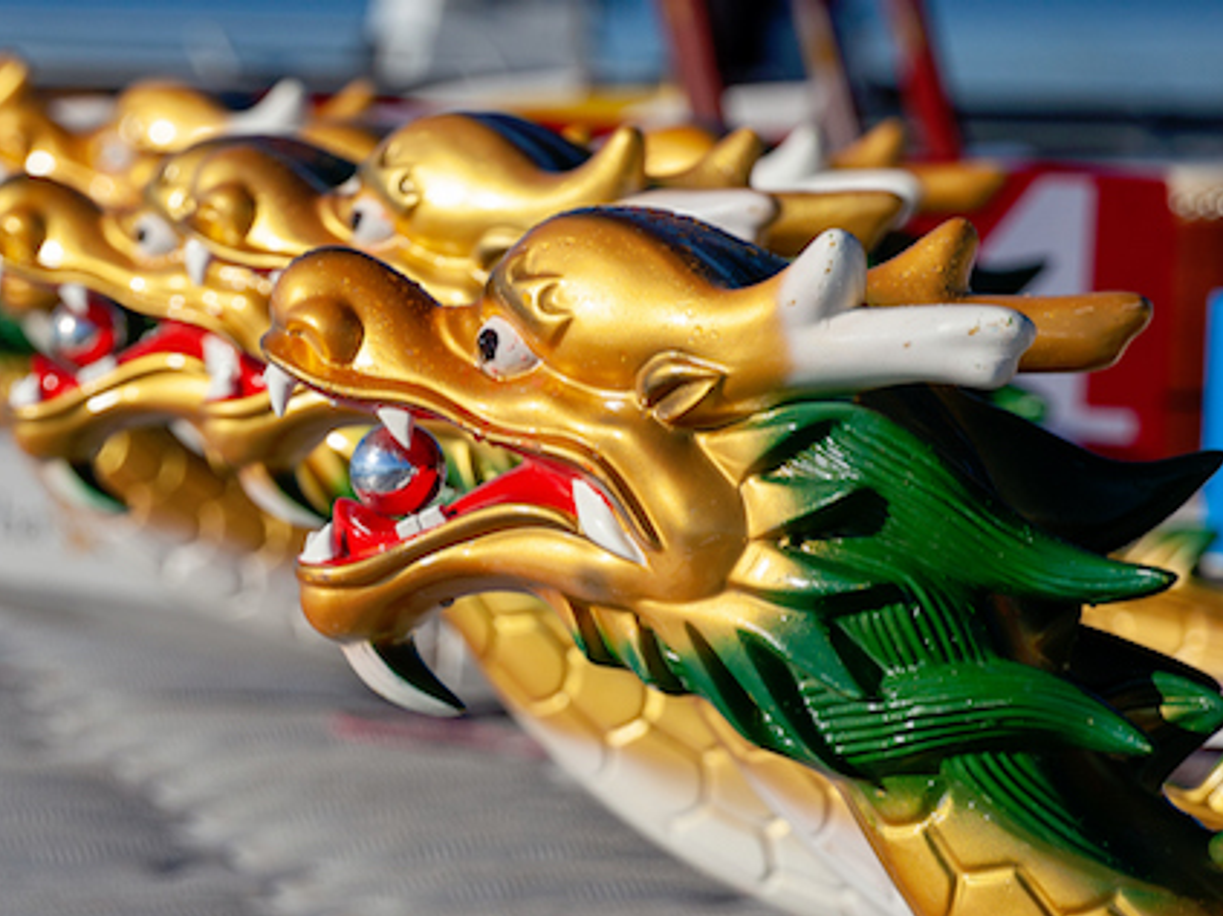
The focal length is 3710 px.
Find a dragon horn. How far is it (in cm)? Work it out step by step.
Pixel: (1050, 316)
Edge pixels: (886, 261), (1129, 342)
Span in pixels = √((1129 − 886)² + (342 − 261)²) = 256 px
True span ≈ 17.0 cm
Depth = focal length × true span ÷ span in pixels = 3710 × 17.0 ÷ 256 = 246.4 cm
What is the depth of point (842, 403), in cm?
248.6
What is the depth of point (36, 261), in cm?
327.9
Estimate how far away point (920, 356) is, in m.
2.41
